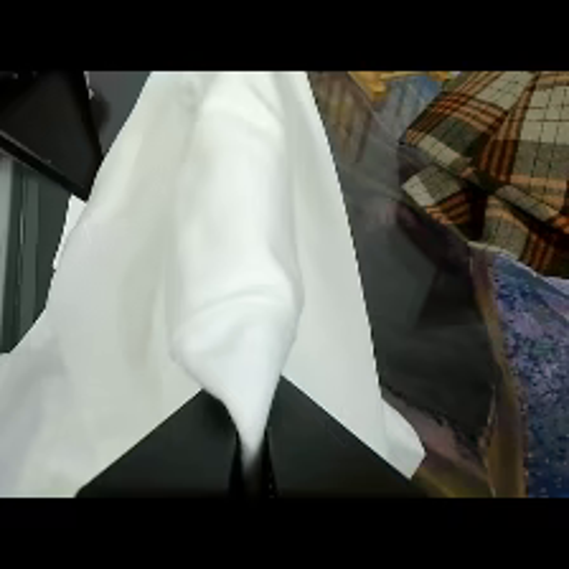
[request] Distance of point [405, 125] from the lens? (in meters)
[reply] 0.796 m
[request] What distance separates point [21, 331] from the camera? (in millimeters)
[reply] 528 mm
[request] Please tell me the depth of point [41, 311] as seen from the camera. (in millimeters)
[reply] 542 mm
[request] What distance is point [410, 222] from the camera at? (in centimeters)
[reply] 66.7 cm
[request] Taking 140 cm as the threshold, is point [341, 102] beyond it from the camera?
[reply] no
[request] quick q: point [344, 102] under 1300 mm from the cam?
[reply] yes
